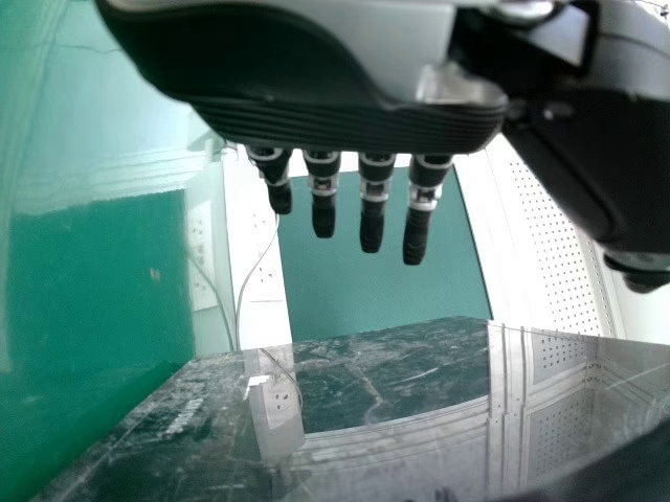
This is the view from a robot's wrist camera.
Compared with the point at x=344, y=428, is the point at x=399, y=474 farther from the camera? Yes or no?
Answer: no
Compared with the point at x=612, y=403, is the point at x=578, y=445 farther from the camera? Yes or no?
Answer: no
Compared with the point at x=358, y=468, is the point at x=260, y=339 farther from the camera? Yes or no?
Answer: yes
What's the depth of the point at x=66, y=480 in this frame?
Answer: ~4.0 in
